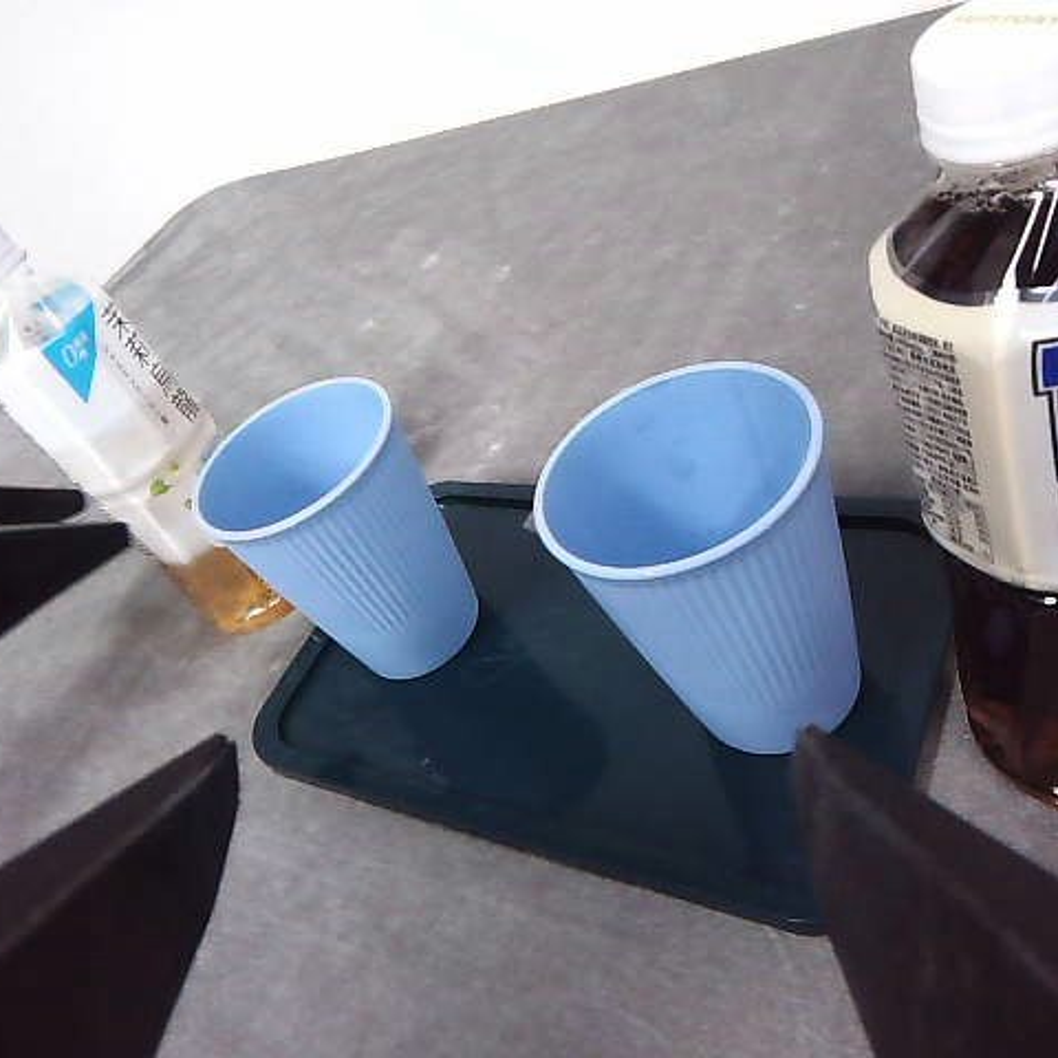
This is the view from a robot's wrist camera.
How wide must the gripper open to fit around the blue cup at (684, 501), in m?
0.072 metres
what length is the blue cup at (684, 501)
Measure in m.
0.117 metres
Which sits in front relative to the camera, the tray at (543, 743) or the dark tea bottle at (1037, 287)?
the dark tea bottle
